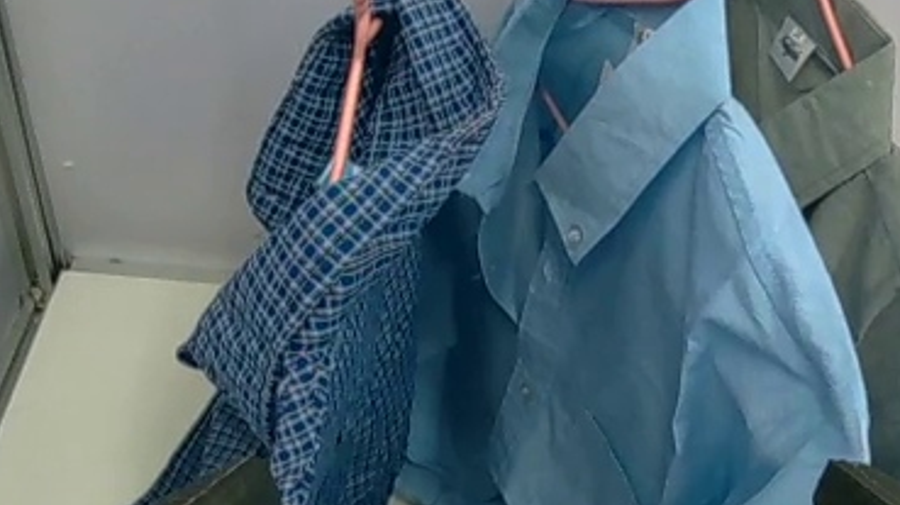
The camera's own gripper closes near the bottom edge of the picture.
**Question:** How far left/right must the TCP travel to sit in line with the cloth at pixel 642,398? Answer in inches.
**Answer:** It's 1.6in right.

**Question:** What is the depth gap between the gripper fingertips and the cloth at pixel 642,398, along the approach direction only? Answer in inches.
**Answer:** I'd say 8.4in.

